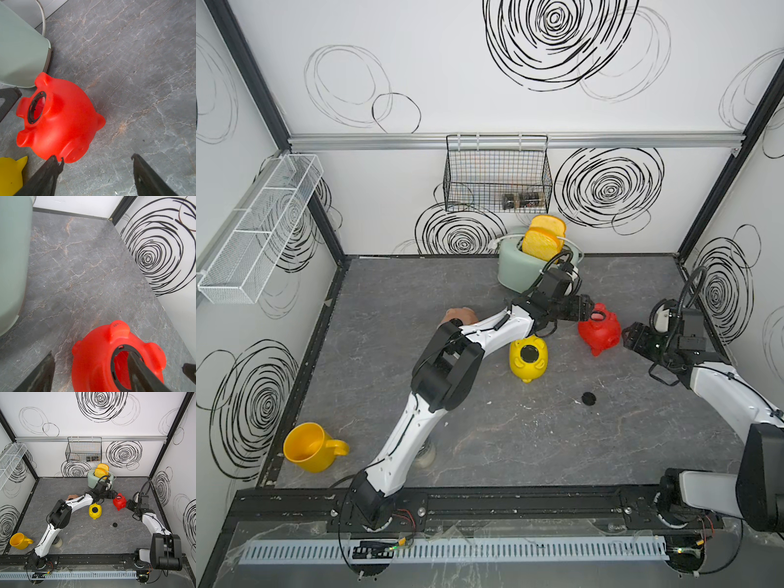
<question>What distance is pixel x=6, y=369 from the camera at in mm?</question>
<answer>around 127 mm</answer>
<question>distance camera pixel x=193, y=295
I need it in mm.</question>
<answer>around 393 mm</answer>
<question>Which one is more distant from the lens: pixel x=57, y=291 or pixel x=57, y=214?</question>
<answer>pixel x=57, y=214</answer>
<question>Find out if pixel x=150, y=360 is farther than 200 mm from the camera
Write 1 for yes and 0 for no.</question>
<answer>0</answer>
